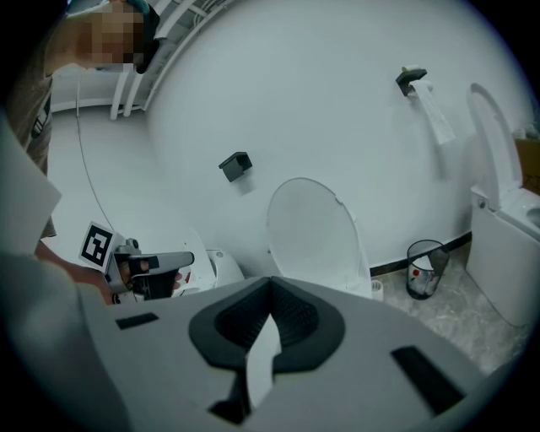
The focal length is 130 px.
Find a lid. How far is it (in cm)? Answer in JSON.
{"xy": [314, 239], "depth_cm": 45.3}
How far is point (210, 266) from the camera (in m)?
0.720
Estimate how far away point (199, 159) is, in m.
0.922
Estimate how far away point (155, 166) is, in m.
1.197
